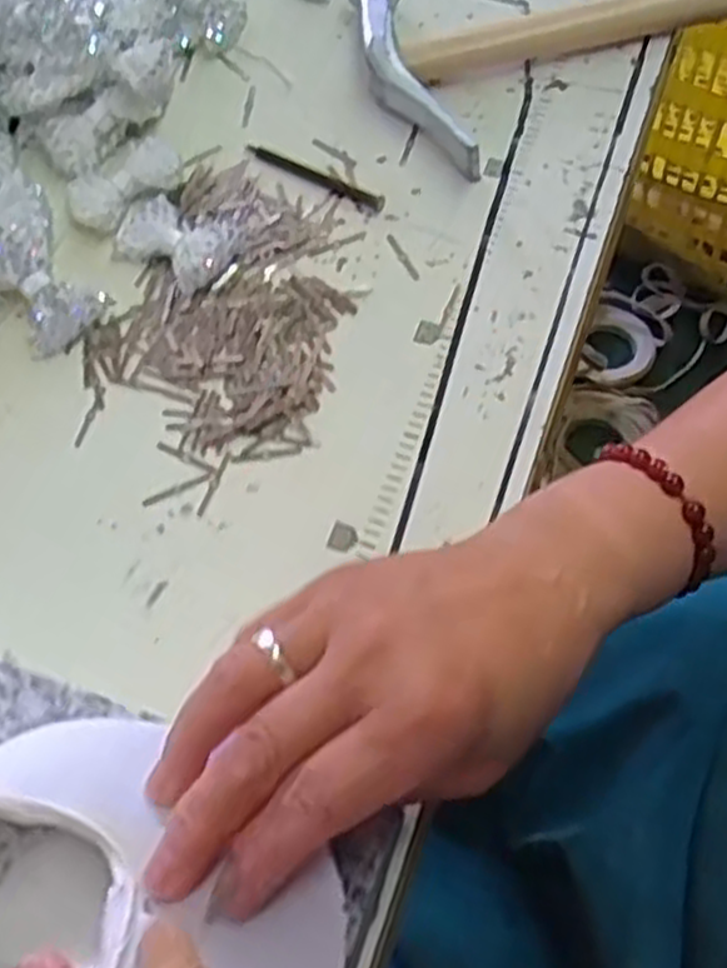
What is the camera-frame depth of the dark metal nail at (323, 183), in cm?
44.8
